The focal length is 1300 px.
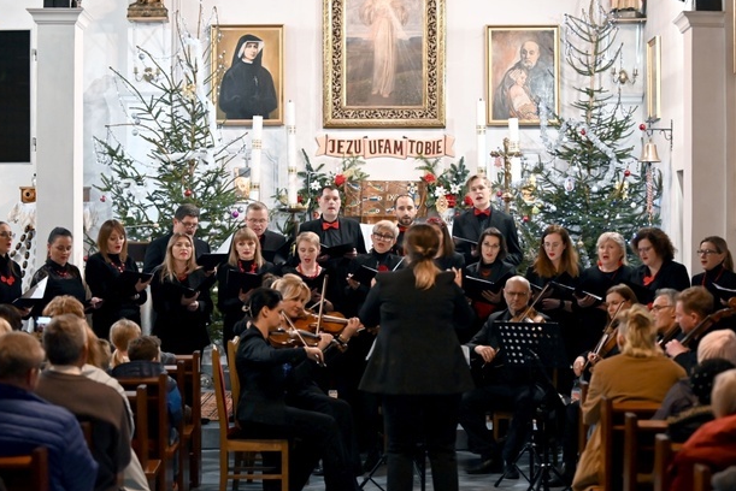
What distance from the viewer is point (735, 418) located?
4.04m

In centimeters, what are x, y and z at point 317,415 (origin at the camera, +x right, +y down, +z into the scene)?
(-29, 97, 738)

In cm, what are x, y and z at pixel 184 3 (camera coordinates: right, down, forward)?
(-213, -282, 1511)

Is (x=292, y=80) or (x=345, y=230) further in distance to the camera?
(x=292, y=80)

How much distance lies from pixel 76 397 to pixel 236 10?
10717mm

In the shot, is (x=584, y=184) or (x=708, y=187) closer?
(x=708, y=187)

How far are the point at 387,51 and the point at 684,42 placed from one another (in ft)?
16.4

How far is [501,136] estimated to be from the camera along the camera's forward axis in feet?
48.7

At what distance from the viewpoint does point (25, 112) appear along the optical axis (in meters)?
14.6

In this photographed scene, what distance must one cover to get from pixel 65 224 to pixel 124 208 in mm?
2987

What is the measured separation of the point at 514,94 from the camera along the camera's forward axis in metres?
14.9

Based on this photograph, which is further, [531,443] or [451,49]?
[451,49]

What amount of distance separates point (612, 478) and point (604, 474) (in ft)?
0.13

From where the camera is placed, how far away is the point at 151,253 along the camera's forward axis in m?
9.83

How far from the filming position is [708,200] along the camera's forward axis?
34.4ft

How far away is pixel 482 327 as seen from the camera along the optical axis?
28.5 feet

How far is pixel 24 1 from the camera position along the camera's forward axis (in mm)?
14791

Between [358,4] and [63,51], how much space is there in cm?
520

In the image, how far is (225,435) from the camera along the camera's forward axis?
24.5ft

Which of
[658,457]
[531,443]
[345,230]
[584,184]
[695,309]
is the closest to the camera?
[658,457]

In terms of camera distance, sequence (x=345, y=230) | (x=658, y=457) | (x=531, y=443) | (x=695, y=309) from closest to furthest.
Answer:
(x=658, y=457), (x=695, y=309), (x=531, y=443), (x=345, y=230)

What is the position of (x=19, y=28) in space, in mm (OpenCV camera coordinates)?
(-3918, -2447, 14664)

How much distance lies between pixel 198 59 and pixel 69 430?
10892 mm
